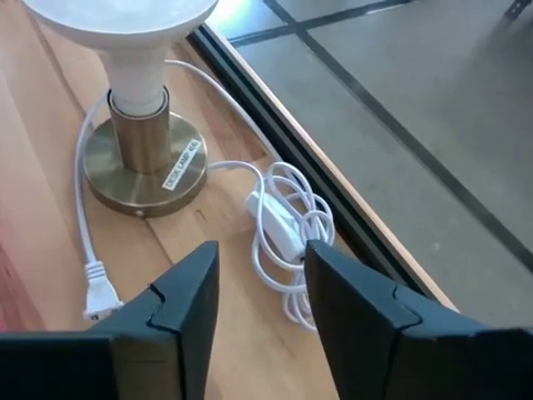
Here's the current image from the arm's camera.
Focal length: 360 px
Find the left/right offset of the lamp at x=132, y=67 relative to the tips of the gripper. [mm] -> left by 65
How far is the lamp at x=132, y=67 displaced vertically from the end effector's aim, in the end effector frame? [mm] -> up by 53
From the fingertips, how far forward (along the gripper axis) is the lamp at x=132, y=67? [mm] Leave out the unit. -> 107
